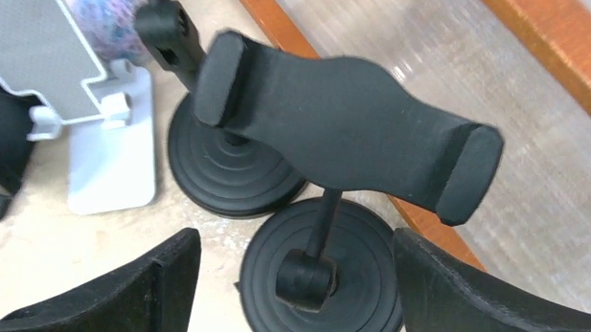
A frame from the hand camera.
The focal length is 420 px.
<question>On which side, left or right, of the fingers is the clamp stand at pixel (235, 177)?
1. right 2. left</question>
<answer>2</answer>
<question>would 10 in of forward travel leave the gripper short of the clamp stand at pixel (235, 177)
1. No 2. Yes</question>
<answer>1</answer>
